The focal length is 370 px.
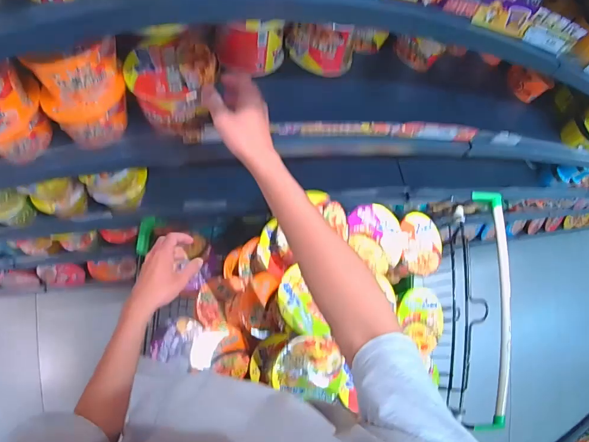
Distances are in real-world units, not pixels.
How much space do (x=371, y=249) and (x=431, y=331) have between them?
0.239 m

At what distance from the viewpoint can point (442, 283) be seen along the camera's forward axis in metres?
0.811

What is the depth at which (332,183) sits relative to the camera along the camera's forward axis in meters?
0.948

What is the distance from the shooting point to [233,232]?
1032mm

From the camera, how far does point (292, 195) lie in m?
0.409

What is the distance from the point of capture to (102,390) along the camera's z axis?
371 mm

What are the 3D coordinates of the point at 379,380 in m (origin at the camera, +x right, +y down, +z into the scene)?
(0.089, 0.145, 0.319)

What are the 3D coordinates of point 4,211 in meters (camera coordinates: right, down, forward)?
(-0.636, -0.038, 0.629)

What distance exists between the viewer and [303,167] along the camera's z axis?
0.904m

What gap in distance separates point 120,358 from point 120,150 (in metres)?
0.443

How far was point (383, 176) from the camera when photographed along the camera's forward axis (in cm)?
99.4

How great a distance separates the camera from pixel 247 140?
42.2 centimetres

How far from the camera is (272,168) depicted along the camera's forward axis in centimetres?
41.6

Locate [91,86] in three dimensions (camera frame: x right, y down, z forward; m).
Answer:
(-0.251, -0.186, 0.403)

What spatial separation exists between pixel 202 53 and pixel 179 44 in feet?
0.139
